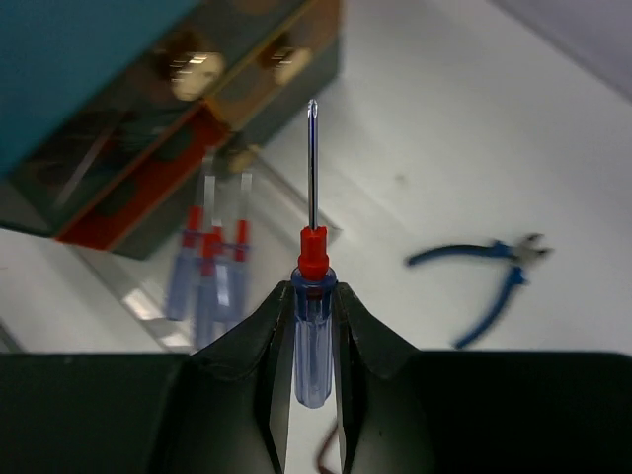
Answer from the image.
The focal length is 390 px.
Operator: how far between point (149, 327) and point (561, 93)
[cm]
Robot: around 55.4 cm
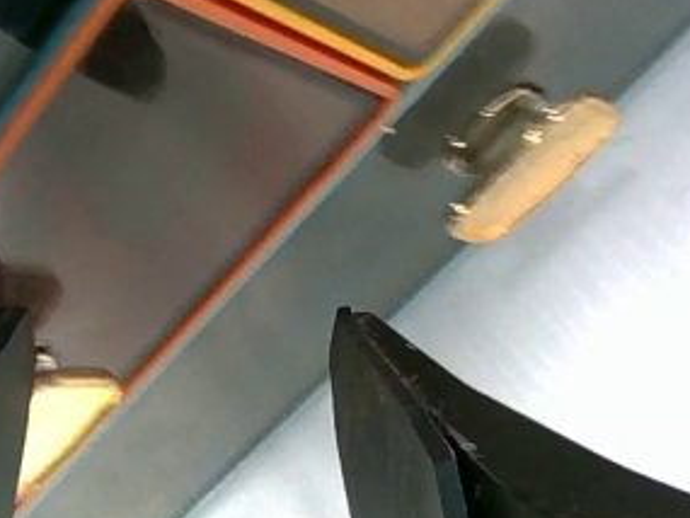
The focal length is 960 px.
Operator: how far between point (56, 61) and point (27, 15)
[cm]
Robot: around 1.0 cm
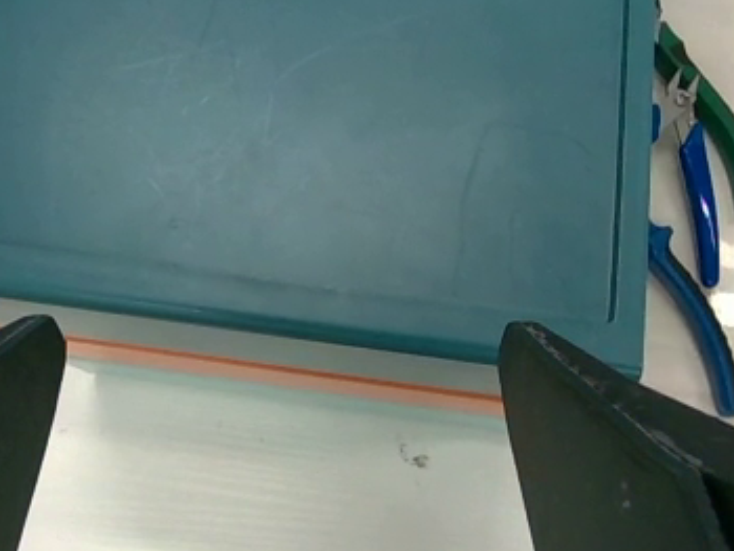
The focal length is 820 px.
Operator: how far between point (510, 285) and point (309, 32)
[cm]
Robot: around 9.5 cm
